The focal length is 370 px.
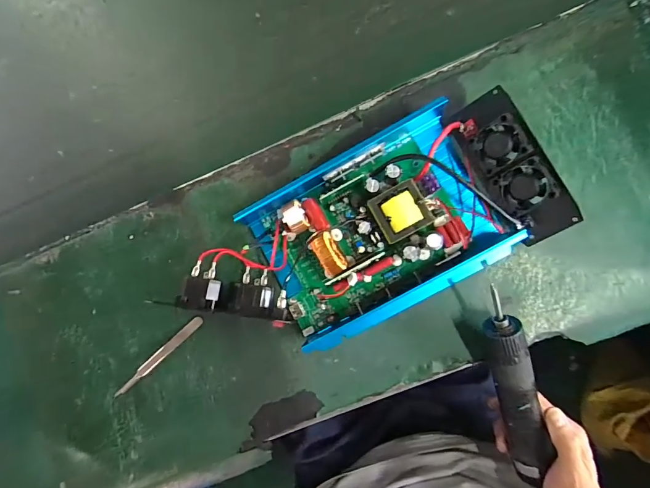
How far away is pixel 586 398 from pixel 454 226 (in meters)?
0.874

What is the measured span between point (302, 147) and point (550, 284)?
0.922ft

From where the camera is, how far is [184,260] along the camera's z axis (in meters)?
0.400

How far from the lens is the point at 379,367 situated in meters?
0.374

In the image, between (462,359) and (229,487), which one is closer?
(462,359)

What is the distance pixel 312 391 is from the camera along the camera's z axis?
0.376 m

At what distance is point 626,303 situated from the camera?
34.5cm

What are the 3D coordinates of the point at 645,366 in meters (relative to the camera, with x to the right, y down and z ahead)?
(0.746, 0.285, 0.858)

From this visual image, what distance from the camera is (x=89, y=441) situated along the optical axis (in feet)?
1.304

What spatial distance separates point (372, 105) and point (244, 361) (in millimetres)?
300

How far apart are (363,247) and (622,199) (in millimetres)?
244

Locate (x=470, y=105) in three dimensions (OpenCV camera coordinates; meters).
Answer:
(0.135, -0.128, 0.341)

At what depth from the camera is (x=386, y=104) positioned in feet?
1.242

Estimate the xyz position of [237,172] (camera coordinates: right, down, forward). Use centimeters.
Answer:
(-9.4, -7.7, 39.5)

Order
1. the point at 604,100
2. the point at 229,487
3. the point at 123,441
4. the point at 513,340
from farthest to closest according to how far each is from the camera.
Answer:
1. the point at 229,487
2. the point at 123,441
3. the point at 604,100
4. the point at 513,340

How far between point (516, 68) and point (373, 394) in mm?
353

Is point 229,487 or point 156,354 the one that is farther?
point 229,487

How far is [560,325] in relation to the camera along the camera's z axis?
352 millimetres

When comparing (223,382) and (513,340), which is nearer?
(513,340)

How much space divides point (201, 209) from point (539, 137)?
354 mm

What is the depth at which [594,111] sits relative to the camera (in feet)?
1.142

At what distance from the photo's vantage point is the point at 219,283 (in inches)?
14.90

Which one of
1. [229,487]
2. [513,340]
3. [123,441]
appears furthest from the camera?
[229,487]
